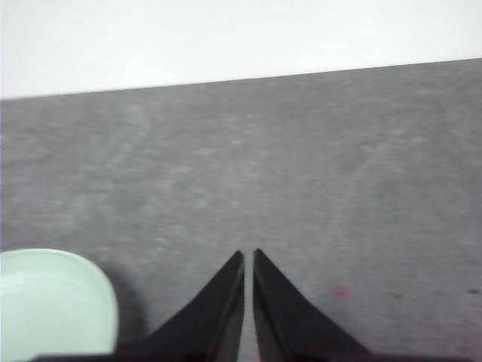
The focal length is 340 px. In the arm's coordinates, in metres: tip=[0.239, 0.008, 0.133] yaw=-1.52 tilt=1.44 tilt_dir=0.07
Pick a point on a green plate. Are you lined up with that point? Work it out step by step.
Green plate: pixel (59, 305)
Spot straight below the gripper: below the image
Offset right in the image ≈ -0.161 m
Offset up in the image ≈ 0.088 m
Image right, in the arm's axes = (cos(yaw), sin(yaw)) = (cos(-1.52), sin(-1.52)) = (0.051, -0.999)
Image up, in the arm's axes = (-sin(yaw), cos(yaw)) = (0.999, 0.051)
Move = offset right · image right + offset up · image up = -0.161 · (0.051, -0.999) + 0.088 · (0.999, 0.051) = (0.080, 0.165) m
Goal = tip + move = (0.239, 0.008) + (0.080, 0.165) = (0.319, 0.173) m
Length of the move = √(0.080² + 0.165²) = 0.183 m
Lined up (within 0.02 m)? 0.183 ≥ 0.02, so no
